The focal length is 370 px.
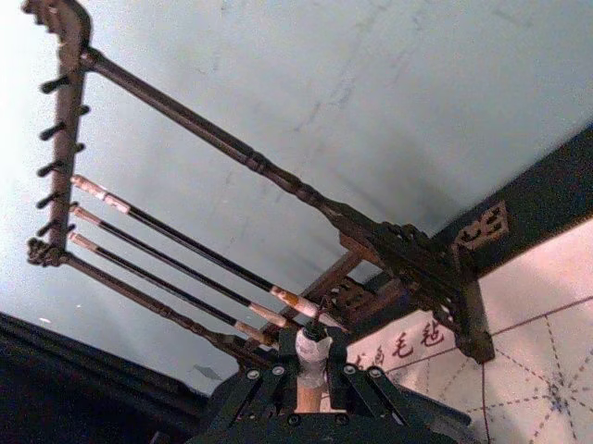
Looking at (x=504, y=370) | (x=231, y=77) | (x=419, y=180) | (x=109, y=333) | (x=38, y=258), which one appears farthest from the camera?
(x=109, y=333)

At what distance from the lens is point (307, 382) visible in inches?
6.46

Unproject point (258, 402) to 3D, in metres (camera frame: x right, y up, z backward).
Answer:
(-0.013, -0.065, -0.131)

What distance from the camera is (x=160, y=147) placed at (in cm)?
40.8

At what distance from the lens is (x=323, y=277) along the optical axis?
0.308 meters

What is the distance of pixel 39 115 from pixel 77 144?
0.633 ft

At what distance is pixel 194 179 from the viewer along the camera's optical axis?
431 mm

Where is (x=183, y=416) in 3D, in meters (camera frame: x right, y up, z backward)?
(-0.283, -0.499, -0.928)

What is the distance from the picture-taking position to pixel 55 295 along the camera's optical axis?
75.9 centimetres

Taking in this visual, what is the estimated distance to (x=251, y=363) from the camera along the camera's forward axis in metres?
0.424

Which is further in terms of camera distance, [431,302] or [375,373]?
[431,302]

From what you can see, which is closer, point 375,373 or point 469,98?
point 375,373

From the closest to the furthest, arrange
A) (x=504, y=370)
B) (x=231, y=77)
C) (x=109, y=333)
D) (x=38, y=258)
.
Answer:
1. (x=504, y=370)
2. (x=231, y=77)
3. (x=38, y=258)
4. (x=109, y=333)

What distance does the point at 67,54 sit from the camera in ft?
0.738

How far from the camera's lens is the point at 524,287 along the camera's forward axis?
25.1cm

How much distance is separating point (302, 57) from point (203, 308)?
0.251 meters

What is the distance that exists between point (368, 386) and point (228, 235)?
1.208 feet

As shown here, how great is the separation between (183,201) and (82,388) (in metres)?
0.711

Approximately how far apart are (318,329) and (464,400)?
0.156 m

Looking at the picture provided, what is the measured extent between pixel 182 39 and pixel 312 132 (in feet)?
0.460

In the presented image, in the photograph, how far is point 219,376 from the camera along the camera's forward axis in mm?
871

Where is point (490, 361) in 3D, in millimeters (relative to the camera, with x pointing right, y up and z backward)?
(133, -94, -245)

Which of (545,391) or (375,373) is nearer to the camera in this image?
(375,373)
